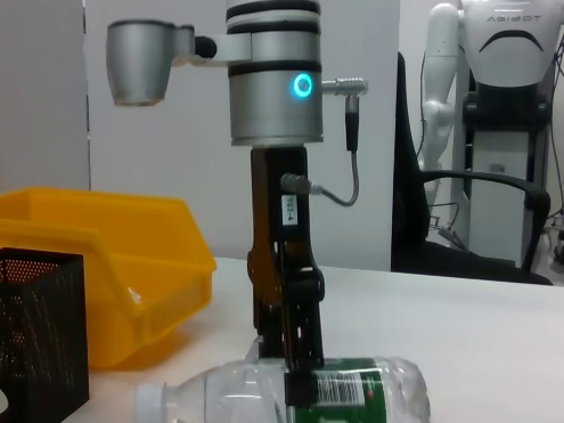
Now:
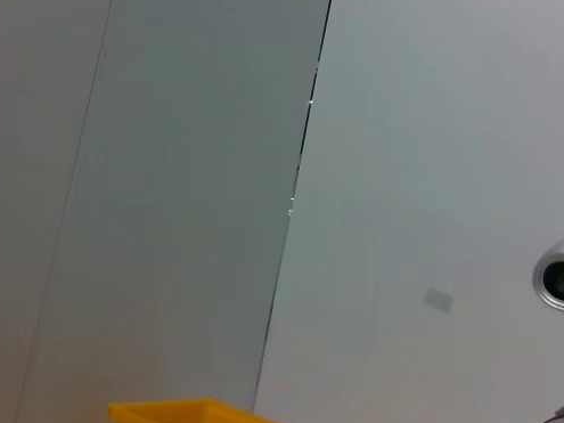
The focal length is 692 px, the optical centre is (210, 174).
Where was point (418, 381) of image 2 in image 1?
[227, 128]
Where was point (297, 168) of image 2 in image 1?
out of view
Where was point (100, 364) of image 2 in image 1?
out of view
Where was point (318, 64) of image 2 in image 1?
out of view
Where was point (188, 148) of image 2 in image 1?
out of view
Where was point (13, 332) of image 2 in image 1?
out of view
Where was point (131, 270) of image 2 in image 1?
out of view
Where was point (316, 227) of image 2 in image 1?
[110, 7]
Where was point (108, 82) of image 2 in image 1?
out of view
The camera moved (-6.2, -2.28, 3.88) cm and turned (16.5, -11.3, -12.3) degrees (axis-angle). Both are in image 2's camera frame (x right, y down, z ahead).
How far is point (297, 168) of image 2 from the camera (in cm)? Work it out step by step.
Match in image 1: out of view, so can't triangulate
Depth by eye ≈ 89.9 cm
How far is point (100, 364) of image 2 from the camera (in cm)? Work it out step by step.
Match in image 1: out of view, so can't triangulate
Depth by eye ≈ 61.9 cm
